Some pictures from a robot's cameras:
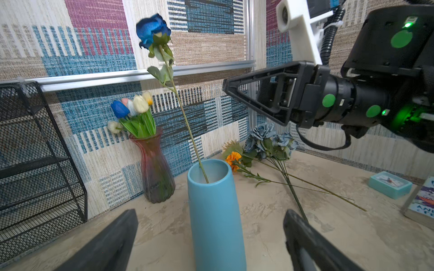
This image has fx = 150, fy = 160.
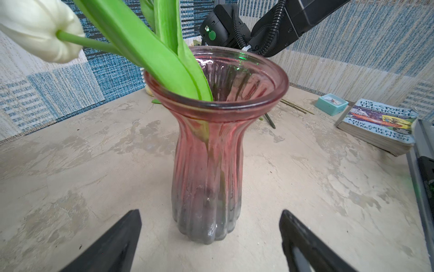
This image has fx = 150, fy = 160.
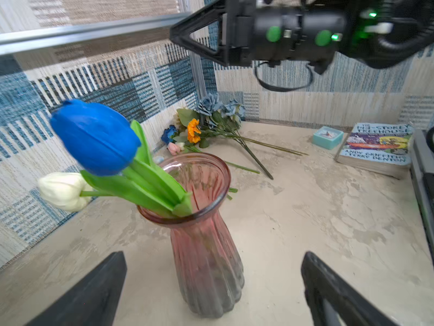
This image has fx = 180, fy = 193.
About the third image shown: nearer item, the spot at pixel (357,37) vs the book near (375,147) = spot at pixel (357,37)
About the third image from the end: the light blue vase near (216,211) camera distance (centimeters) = 21
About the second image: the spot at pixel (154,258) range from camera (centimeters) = 20
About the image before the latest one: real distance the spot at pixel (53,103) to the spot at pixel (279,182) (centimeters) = 58
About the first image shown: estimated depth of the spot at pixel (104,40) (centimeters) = 43
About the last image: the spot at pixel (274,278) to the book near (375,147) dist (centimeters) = 42
